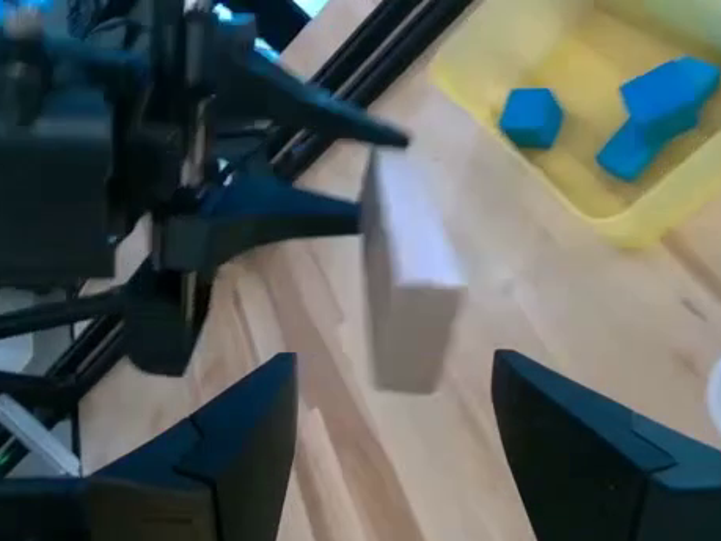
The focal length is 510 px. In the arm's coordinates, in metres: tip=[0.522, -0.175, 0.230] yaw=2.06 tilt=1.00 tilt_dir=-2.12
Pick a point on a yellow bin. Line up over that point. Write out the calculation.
Yellow bin: at (570, 46)
Where the gripper would land: (637, 466)
Gap right in the picture ≈ 0.024 m, ignoring height (the point only appears left of the landing spot because of the viewpoint)
Gap up in the picture ≈ 0.292 m
Picture right, in the arm's axes = (cos(yaw), sin(yaw)) = (cos(2.06), sin(2.06)) = (-0.470, 0.883)
Picture up, in the arm's axes = (-sin(yaw), cos(yaw)) = (-0.883, -0.470)
Move = gap right × picture right + gap up × picture up = 0.024 × (-0.470, 0.883) + 0.292 × (-0.883, -0.470) = (-0.269, -0.116) m
New position = tip + move = (0.522, -0.175) + (-0.269, -0.116) = (0.253, -0.291) m
Length of the move = √((-0.269)² + (-0.116)²) = 0.293 m
Lined up already (within 0.02 m)? 0.293 ≥ 0.02, so no
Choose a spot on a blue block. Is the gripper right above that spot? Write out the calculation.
Blue block: at (533, 110)
Where the gripper would land: (637, 466)
Gap right in the picture ≈ -0.004 m
Gap up in the picture ≈ 0.220 m
Picture right, in the arm's axes = (cos(yaw), sin(yaw)) = (cos(2.06), sin(2.06)) = (-0.470, 0.883)
Picture up, in the arm's axes = (-sin(yaw), cos(yaw)) = (-0.883, -0.470)
Move = gap right × picture right + gap up × picture up = -0.004 × (-0.470, 0.883) + 0.220 × (-0.883, -0.470) = (-0.192, -0.107) m
New position = tip + move = (0.522, -0.175) + (-0.192, -0.107) = (0.330, -0.282) m
Length of the move = √((-0.192)² + (-0.107)²) = 0.220 m
Lined up (within 0.02 m)? 0.220 ≥ 0.02, so no
